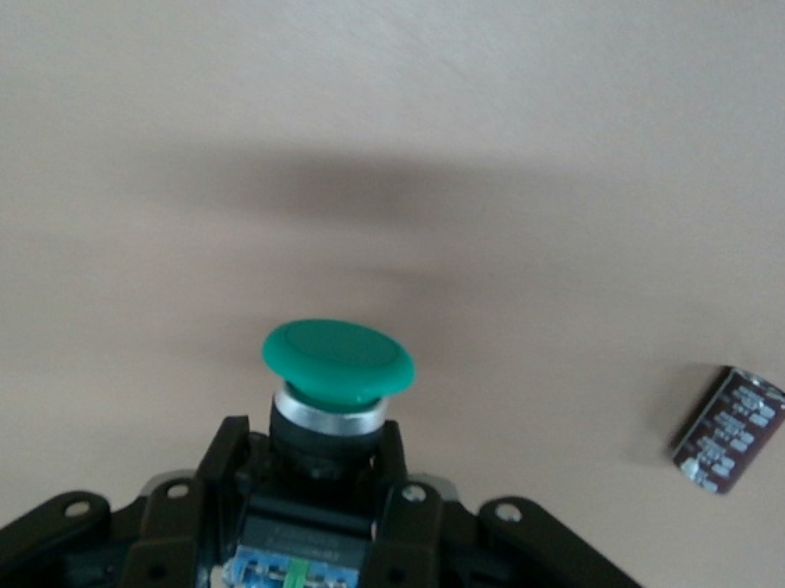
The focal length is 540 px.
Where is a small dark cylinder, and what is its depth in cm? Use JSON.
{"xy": [734, 428], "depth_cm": 27.2}
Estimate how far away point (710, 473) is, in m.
0.28
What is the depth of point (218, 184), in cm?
27.6
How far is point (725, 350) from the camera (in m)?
0.29
